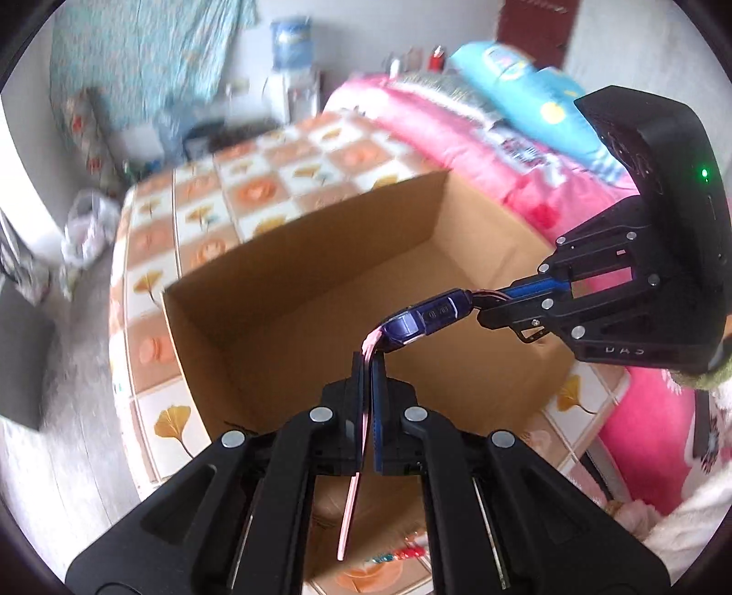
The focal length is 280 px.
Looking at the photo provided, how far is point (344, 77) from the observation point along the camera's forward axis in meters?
1.61

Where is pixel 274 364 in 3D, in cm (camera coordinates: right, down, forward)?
(-9.2, 7.3, 26.0)

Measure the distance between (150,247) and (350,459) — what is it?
43.9cm

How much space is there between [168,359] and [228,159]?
427 millimetres

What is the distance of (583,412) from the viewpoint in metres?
0.24

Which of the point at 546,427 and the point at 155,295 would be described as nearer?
the point at 546,427

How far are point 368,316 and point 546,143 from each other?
0.63m

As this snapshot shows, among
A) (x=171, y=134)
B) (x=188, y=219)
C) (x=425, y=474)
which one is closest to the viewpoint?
(x=425, y=474)

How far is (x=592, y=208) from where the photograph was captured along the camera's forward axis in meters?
0.41

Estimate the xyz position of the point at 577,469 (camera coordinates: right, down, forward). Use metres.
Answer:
(0.238, 0.202, 0.200)

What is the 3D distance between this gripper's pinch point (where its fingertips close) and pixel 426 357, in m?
0.16

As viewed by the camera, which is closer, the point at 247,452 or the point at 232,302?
the point at 247,452

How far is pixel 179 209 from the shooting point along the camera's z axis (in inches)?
15.18

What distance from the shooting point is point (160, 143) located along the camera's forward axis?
46.51 inches

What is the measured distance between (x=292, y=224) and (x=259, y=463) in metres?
0.19

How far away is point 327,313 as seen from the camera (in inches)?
11.72

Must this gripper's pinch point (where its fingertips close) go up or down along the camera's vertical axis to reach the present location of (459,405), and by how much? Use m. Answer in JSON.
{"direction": "down", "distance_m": 0.078}

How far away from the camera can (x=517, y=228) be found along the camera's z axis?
0.801ft

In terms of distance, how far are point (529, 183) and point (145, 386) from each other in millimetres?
622

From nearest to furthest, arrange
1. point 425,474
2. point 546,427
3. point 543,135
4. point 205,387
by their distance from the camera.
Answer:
point 425,474
point 205,387
point 546,427
point 543,135

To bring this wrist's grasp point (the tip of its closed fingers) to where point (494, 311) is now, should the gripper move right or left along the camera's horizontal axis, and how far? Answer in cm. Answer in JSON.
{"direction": "right", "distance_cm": 7.5}

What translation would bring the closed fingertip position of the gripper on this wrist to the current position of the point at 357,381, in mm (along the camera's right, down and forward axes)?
(-4, -2, -31)

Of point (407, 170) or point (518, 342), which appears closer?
point (518, 342)

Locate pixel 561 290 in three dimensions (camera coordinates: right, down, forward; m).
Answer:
(0.101, 0.000, 0.122)

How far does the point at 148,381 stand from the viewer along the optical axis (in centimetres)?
22.8

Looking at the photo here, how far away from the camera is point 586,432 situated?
0.22 m
